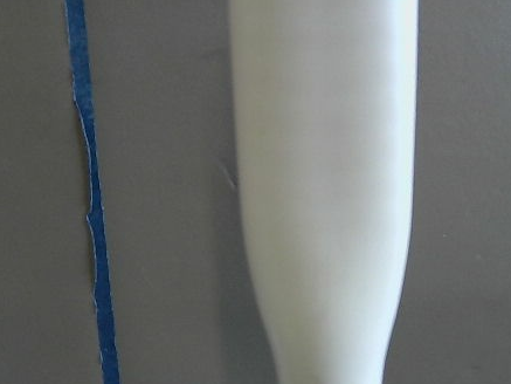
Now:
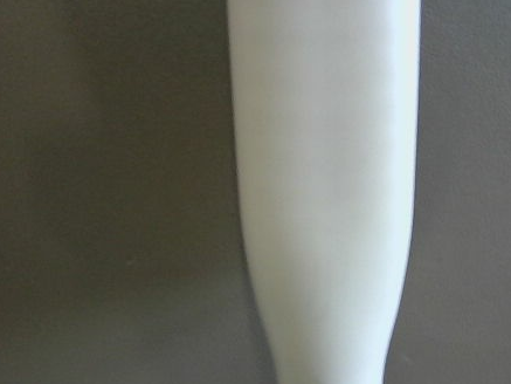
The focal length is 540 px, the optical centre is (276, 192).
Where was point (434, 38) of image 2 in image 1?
[503, 53]
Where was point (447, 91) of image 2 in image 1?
[510, 84]
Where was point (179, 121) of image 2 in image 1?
hidden
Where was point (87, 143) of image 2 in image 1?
hidden
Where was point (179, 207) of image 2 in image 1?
hidden
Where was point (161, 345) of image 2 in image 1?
hidden
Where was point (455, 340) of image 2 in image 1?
out of view
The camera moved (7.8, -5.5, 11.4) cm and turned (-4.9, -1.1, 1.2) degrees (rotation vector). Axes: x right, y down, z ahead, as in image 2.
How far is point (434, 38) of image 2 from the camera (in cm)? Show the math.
Same point in image 1: (503, 53)
Lens distortion: small
Without the rotation = (503, 53) rotated by (4.9, 1.1, -1.2) degrees = (518, -4)
Shift in x = 518 - 434 = 84 px
Pixels from centre = 518 - 276 = 242 px
Depth = (focal length × move right - pixels from centre × move ahead) / shift = (540 × 7.8 - 242 × 11.4) / 84 = (4212 - 2758.8) / 84 = 1453.2 / 84 = 17.3 cm
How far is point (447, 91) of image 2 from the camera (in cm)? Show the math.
Same point in image 1: (510, 84)
Lens distortion: small
Without the rotation = (510, 84) rotated by (4.9, 1.1, -1.2) degrees = (525, 29)
Shift in x = 525 - 447 = 78 px
Pixels from centre = 525 - 276 = 249 px
Depth = (focal length × move right - pixels from centre × move ahead) / shift = (540 × 7.8 - 249 × 11.4) / 78 = (4212 - 2838.6) / 78 = 1373.4 / 78 = 17.6 cm
